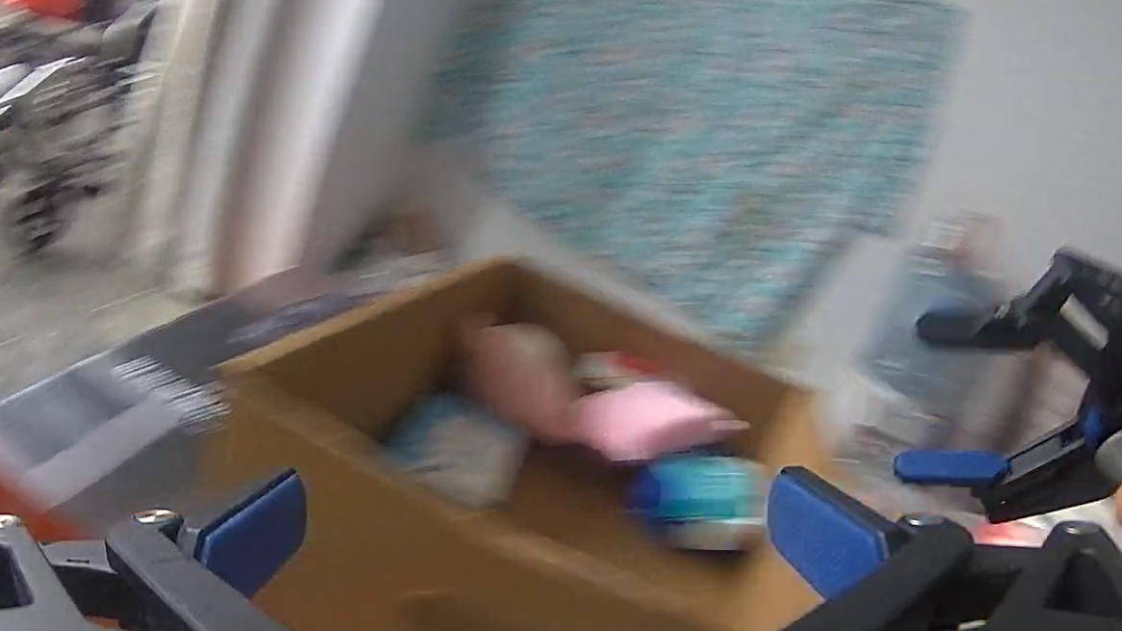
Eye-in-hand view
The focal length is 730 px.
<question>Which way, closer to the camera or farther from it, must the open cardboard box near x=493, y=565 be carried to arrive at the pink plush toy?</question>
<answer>farther</answer>
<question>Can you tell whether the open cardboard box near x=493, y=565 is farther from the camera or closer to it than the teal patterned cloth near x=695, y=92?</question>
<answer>closer</answer>
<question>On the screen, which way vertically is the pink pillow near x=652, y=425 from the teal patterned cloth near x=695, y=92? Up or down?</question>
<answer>down</answer>
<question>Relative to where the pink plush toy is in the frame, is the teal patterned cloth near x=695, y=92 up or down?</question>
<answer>up</answer>
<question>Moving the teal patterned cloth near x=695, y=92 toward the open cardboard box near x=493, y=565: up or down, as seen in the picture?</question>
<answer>down</answer>
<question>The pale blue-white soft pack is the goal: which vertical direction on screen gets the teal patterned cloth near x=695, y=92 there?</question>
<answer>down</answer>
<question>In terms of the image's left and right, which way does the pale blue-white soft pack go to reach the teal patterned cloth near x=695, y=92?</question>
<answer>right</answer>
